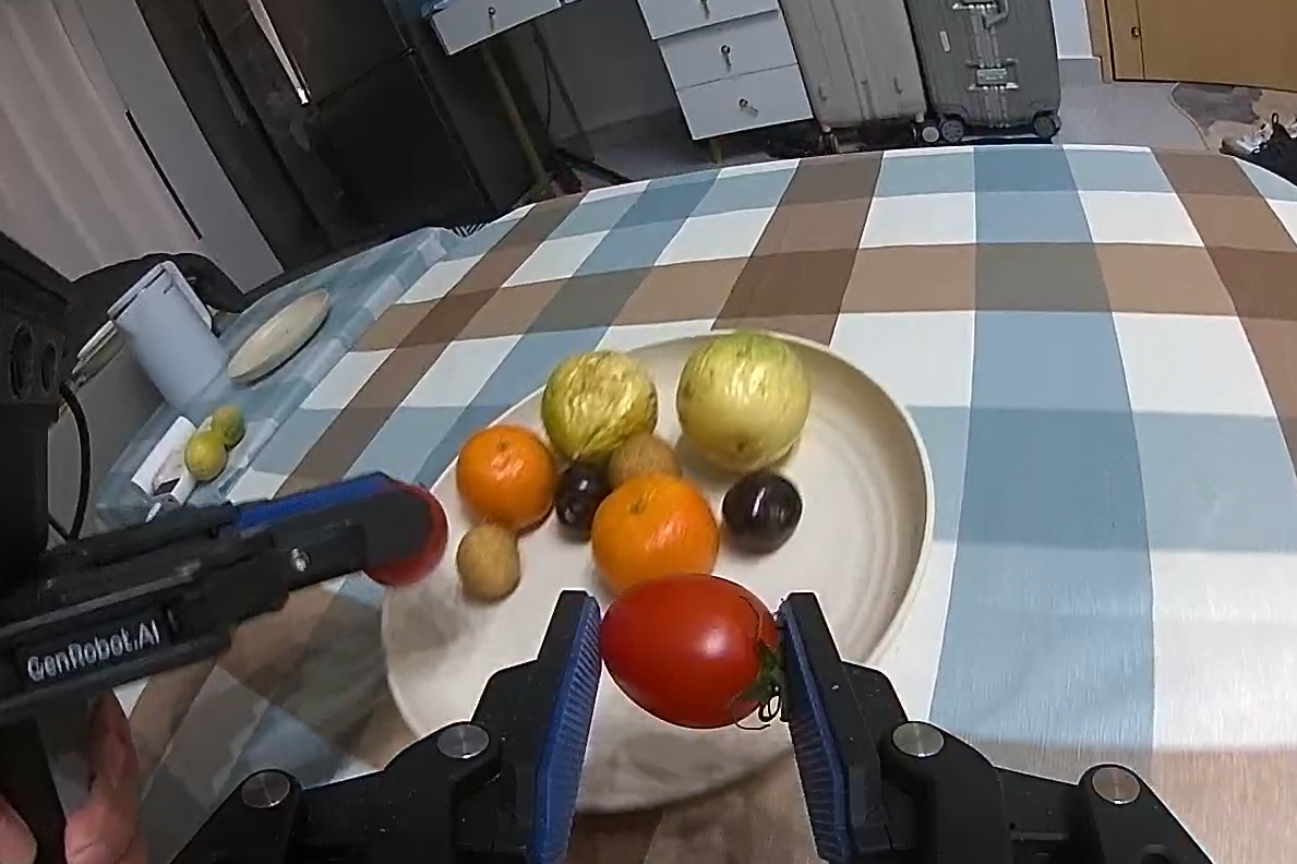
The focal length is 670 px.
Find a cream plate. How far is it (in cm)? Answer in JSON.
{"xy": [857, 467], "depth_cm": 23.1}
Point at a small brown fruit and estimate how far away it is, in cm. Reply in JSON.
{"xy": [488, 561], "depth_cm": 23.6}
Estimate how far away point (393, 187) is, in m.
2.208
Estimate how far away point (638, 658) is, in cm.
11.1
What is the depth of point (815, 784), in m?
0.080
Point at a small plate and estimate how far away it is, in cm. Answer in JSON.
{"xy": [300, 320], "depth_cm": 86.4}
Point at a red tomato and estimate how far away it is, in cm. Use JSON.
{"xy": [687, 644], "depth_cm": 10.9}
